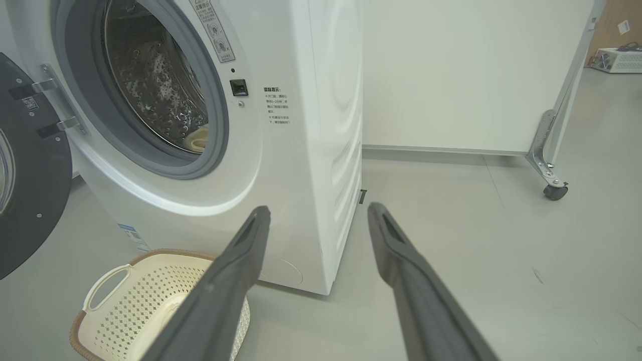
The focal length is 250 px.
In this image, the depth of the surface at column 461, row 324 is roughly 6.0 cm.
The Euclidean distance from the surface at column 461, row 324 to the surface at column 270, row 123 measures 30.6 cm.
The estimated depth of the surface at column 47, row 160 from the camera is 43.5 cm.
